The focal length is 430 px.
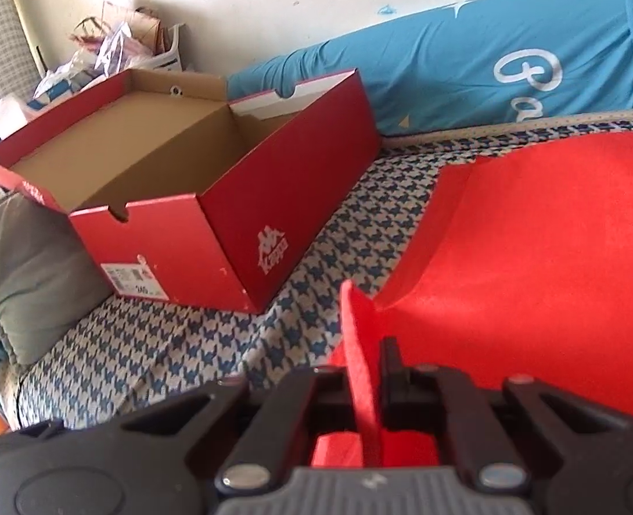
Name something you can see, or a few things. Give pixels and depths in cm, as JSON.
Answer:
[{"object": "grey cushion", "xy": [22, 271], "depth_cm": 44.8}, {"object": "bag", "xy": [585, 265], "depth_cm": 20.6}]

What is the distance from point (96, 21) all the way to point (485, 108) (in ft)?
2.607

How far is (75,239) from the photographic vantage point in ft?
1.588

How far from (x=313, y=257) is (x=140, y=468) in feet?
1.089

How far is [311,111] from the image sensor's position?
1.418 feet

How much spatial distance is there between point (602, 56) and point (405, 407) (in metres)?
0.478

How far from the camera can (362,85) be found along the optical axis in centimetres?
56.0

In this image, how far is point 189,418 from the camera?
0.081m

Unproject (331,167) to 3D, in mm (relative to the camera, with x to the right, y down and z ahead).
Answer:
(16, -98, 469)

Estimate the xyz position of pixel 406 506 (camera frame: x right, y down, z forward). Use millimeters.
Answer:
(11, 33, 50)

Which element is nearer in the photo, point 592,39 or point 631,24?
point 631,24

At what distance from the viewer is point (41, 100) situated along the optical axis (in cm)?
59.7

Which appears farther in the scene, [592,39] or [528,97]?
[528,97]

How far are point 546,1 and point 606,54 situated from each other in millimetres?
98

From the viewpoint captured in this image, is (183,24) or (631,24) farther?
(183,24)

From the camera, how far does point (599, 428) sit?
6.4cm

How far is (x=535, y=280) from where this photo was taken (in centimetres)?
21.8

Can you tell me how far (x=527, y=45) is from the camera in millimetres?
420
